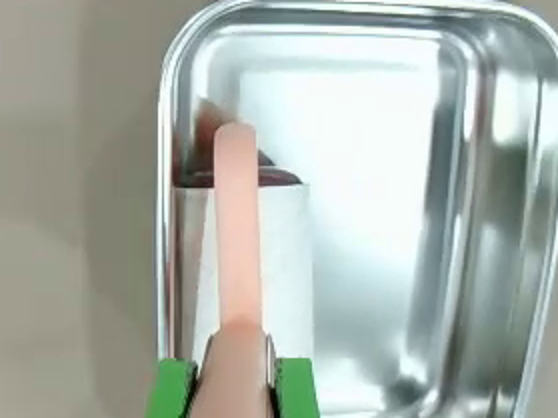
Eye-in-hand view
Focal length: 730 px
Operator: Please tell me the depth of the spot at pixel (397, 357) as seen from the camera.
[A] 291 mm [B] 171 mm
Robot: A
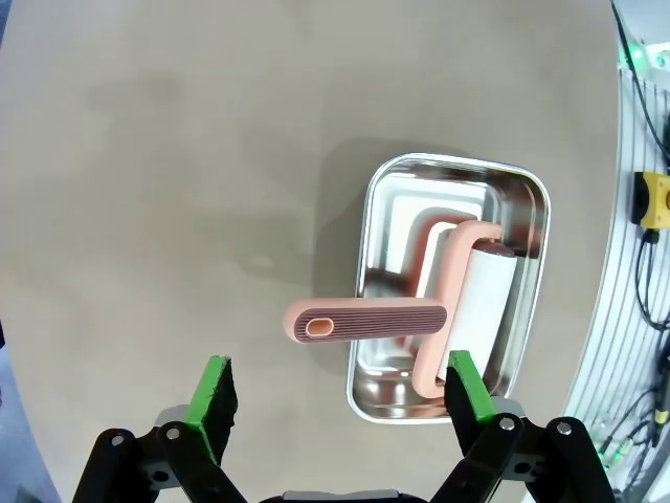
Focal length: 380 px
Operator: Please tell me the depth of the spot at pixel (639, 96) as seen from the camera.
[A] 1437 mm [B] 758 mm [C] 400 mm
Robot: C
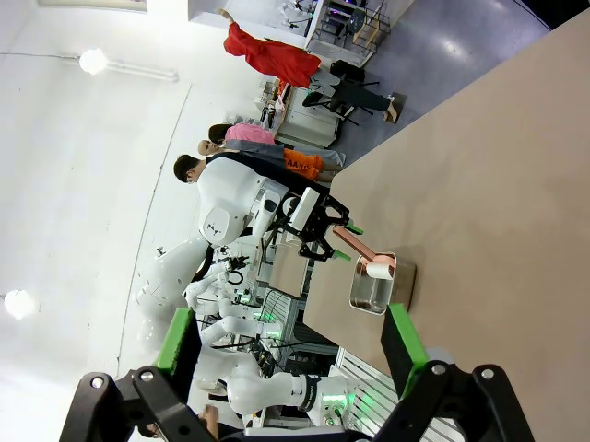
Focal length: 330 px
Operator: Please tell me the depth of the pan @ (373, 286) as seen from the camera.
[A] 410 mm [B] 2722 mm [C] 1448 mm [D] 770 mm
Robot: D
